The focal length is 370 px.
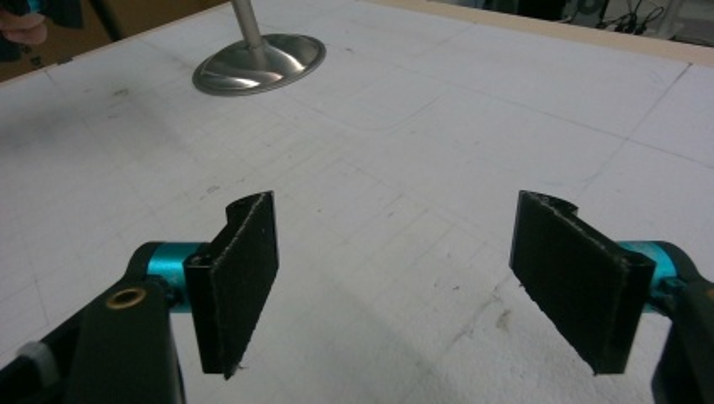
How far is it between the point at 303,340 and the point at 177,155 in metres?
0.201

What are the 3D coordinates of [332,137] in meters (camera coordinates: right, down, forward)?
(-0.018, -0.050, 0.284)

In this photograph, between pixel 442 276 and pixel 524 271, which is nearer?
pixel 524 271

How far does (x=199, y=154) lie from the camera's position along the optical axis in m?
0.292

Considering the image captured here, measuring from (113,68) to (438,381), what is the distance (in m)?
0.516

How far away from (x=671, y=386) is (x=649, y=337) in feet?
0.331

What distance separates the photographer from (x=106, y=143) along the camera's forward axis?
12.72 inches

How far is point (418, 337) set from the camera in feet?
0.531

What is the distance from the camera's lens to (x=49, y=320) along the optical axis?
0.195 metres

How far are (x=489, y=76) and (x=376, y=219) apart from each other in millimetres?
190

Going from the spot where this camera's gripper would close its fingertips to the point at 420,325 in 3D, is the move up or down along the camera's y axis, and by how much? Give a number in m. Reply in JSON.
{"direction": "down", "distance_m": 0.050}

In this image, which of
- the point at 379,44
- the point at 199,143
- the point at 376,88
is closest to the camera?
the point at 199,143

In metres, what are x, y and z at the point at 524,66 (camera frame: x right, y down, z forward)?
(0.150, -0.121, 0.325)

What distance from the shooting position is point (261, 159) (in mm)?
276

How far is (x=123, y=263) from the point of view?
0.713 ft

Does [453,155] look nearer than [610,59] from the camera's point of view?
Yes

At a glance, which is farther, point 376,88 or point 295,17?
point 295,17

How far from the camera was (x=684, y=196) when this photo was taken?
198 millimetres

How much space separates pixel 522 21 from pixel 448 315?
0.372 metres

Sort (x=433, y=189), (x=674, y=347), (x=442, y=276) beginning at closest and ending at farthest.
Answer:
(x=674, y=347), (x=442, y=276), (x=433, y=189)

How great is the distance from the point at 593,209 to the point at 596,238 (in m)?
0.147

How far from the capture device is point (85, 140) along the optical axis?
0.332 m

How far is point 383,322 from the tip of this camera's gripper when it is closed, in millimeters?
75

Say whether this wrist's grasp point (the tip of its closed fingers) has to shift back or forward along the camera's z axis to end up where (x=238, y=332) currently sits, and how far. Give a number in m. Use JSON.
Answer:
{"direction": "back", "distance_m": 0.037}

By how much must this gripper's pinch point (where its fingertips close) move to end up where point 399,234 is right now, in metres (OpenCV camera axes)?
(0.016, 0.012, 0.093)

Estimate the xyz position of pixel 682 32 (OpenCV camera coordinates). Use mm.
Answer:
(1436, -743, 1605)

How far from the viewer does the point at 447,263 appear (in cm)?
18.8
